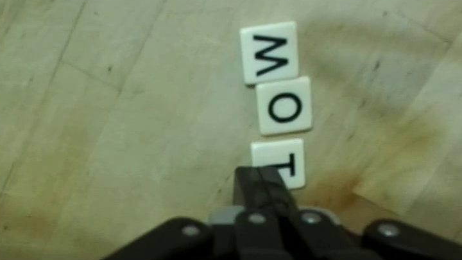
width of the M-or-W tile in scene - 1.9 cm
the M-or-W tile range from camera - 15.9 cm
